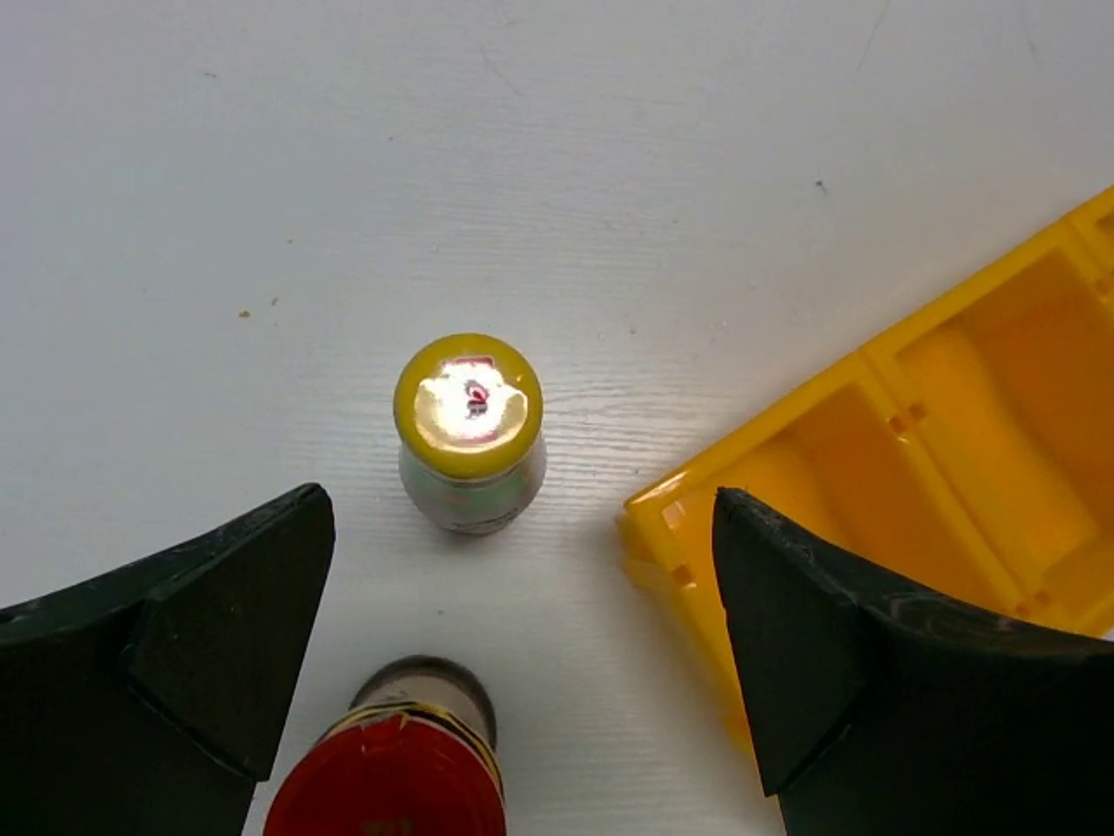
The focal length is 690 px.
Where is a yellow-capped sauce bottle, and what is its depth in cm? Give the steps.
Location: (465, 392)
Edges: (400, 438), (539, 430)
Size in pixels = sqrt((539 - 400)^2 + (438 - 430)^2) = 139 px
Actual size ≈ 3.0 cm
Depth = focal length * actual size / size in pixels = 690 * 3.0 / 139 = 14.9 cm
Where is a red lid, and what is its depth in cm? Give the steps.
Location: (395, 775)
Edges: (291, 775), (491, 775)
Size in pixels = 491 - 291 = 200 px
Actual size ≈ 5.4 cm
Depth = focal length * actual size / size in pixels = 690 * 5.4 / 200 = 18.6 cm
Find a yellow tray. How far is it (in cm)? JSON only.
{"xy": [946, 453], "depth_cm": 27.6}
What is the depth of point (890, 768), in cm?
7.1
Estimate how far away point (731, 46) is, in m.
0.39
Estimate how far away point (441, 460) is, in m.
0.15
